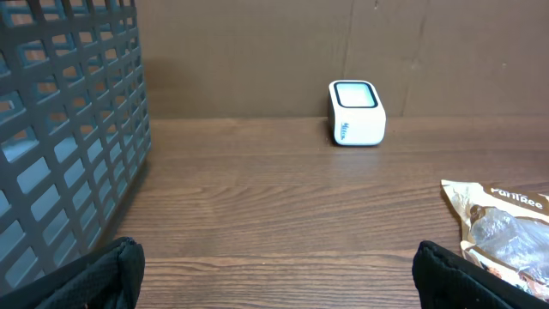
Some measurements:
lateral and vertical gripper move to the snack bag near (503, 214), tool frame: 245 millimeters to the right / 114 millimeters down
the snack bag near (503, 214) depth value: 294 millimeters
